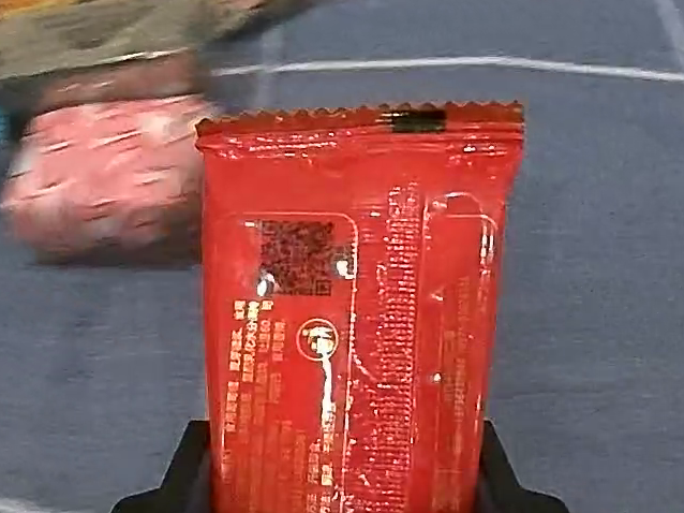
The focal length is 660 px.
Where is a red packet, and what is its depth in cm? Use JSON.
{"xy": [351, 231], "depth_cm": 11.2}
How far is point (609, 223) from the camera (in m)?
0.149
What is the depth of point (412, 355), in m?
0.106
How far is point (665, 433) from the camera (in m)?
0.125
